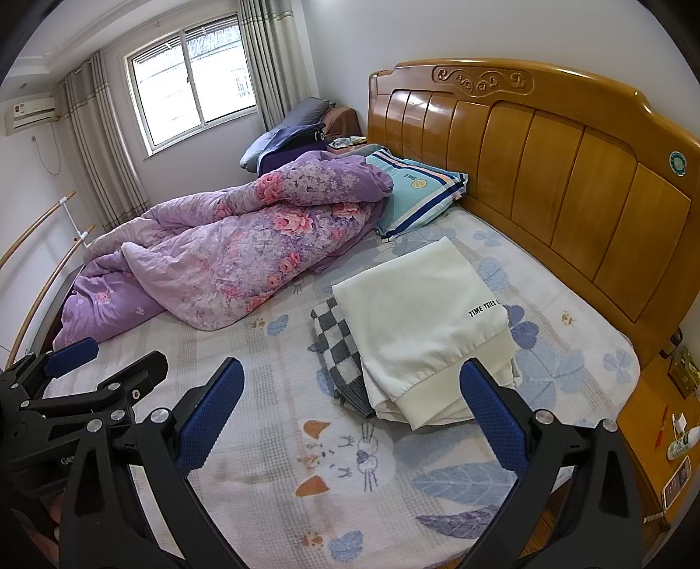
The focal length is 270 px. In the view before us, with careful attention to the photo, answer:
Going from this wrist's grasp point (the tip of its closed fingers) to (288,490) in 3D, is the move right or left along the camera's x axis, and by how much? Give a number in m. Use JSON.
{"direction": "left", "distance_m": 0.097}

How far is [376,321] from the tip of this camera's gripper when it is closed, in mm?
336

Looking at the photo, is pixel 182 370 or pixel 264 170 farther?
pixel 264 170

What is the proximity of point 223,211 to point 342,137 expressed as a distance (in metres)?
1.440

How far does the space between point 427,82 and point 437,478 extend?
126.4 cm

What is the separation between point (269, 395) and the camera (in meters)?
0.471

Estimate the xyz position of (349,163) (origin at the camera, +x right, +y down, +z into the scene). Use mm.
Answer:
(-2, -387, 772)

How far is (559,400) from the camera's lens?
1.164 feet

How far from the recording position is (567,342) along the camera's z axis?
0.437 metres

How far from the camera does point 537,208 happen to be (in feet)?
1.983

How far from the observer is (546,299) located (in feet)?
1.762

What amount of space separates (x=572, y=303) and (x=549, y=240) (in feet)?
0.641

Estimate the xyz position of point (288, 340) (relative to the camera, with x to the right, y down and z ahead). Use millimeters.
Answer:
(-133, 111, 578)

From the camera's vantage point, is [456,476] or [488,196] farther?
[488,196]

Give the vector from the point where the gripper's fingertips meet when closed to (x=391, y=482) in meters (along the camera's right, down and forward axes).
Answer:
(0.062, 0.254, 0.202)

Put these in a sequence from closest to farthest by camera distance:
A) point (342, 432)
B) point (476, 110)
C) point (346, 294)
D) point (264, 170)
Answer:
point (342, 432)
point (346, 294)
point (476, 110)
point (264, 170)

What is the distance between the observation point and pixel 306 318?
2.037 feet

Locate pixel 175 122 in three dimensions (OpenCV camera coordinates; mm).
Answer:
(-1863, -1784, 2044)

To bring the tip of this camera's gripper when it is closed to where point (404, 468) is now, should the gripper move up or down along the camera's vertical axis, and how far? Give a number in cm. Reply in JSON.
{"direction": "down", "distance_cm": 23.7}

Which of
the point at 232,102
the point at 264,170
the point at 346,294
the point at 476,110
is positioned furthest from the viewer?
the point at 232,102

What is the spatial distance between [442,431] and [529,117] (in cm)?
79.3

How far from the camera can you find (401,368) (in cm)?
40.4

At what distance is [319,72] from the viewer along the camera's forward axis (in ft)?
6.584

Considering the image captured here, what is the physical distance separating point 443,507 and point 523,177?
805 mm

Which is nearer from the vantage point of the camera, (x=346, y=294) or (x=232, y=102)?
(x=346, y=294)

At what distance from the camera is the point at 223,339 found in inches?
23.87

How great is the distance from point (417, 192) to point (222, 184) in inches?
98.85
